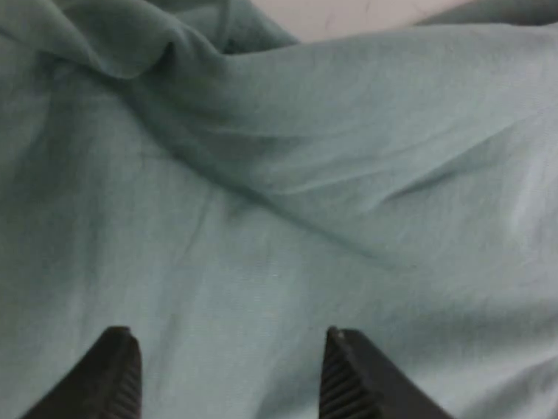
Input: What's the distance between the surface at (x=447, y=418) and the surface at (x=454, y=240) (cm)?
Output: Around 14.5 cm.
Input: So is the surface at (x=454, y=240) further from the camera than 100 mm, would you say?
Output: Yep.
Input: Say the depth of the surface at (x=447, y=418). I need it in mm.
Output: Around 89 mm.
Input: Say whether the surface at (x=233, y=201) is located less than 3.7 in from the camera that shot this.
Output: Nope.
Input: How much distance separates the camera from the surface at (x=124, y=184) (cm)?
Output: Around 17.1 cm.
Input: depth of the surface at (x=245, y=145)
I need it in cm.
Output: Around 18.1 cm.
